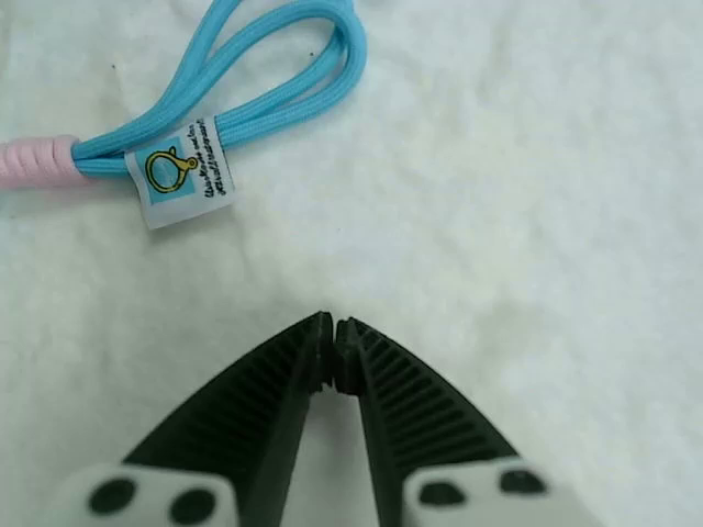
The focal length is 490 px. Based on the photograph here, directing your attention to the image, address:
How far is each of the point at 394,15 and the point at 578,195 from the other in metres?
0.078

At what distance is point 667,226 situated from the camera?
0.138 meters

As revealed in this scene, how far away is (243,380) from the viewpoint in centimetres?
10.8

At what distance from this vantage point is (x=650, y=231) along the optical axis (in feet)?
0.456

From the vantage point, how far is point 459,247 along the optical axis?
0.483 ft

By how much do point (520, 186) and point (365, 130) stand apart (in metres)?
0.050

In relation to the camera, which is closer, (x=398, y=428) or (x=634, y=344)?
(x=398, y=428)

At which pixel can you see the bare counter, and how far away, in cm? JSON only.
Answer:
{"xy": [527, 198], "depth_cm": 14.6}

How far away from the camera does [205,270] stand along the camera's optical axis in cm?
15.8

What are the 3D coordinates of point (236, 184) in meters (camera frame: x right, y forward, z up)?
(-0.040, 0.159, 0.025)

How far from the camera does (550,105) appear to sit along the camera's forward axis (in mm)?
147

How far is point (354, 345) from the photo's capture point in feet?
0.400

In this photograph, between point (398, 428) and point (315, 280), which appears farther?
point (315, 280)

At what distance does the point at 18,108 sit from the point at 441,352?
16.4 centimetres

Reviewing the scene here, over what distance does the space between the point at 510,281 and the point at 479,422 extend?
57 millimetres

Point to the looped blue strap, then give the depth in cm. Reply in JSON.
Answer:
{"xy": [276, 66], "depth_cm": 15.9}

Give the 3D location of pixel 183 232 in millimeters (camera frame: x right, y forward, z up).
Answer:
(-57, 160, 10)

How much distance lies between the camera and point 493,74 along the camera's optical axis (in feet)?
0.495
